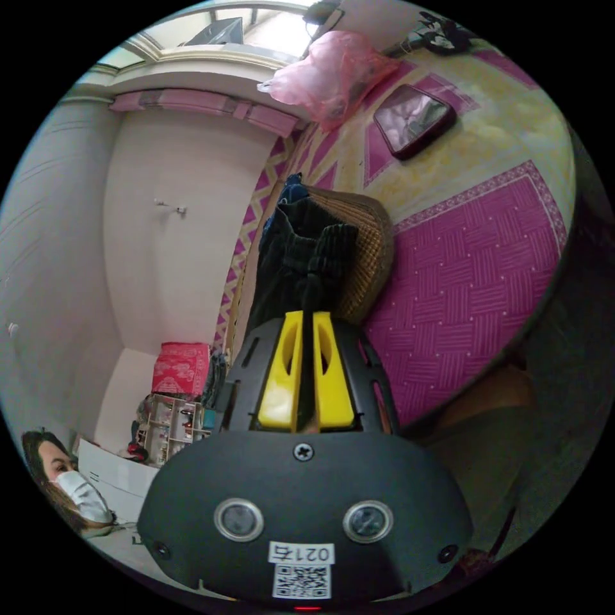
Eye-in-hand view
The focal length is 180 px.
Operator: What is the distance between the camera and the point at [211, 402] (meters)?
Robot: 1.267m.
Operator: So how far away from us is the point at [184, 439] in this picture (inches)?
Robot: 103.0in.
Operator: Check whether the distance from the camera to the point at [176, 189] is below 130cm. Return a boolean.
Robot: False
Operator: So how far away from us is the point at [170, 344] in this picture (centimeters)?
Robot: 327.9cm.
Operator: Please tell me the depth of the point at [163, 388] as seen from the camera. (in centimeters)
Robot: 277.2cm.
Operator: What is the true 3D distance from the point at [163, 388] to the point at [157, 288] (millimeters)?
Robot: 1993mm.
